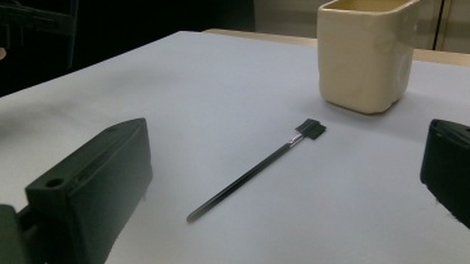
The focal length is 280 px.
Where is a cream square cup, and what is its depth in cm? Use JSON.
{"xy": [367, 22], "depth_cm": 25.0}
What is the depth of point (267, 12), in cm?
181.3
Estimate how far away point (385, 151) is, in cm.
25.3
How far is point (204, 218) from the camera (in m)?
0.215
